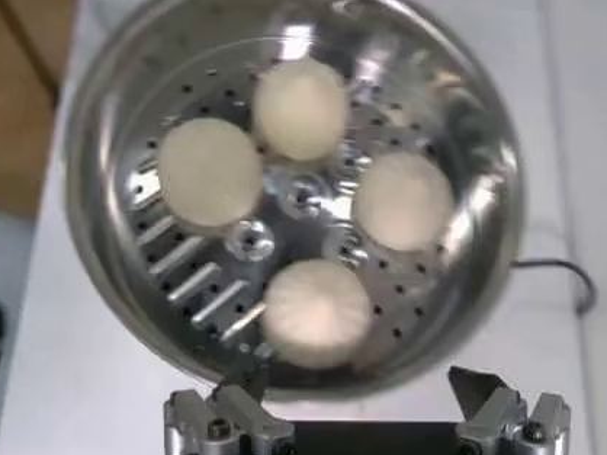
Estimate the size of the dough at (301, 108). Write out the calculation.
True span: about 7.2 cm
Endpoints: (301, 60), (301, 160)
Span in pixels = 160 - 60 = 100 px
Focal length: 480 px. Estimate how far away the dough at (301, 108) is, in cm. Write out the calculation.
Depth = focal length * true span / span in pixels = 480 * 7.2 / 100 = 34.6 cm
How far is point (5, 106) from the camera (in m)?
1.247
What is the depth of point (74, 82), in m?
0.525
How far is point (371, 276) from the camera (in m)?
0.358
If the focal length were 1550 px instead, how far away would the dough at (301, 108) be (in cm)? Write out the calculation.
Depth = focal length * true span / span in pixels = 1550 * 7.2 / 100 = 111.6 cm
